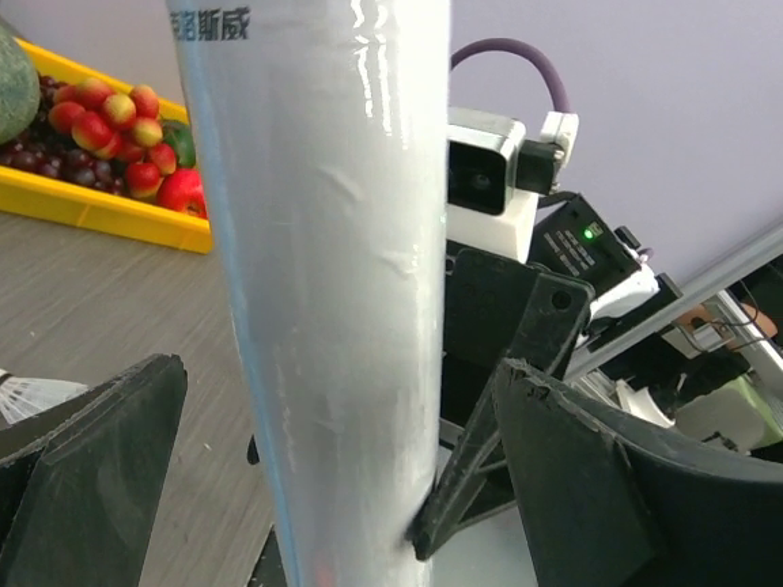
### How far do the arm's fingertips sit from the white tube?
About 3 inches from the white tube.

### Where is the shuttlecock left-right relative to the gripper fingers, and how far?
Should be 10 inches to the left.

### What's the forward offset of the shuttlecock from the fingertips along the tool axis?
5 inches from the fingertips.

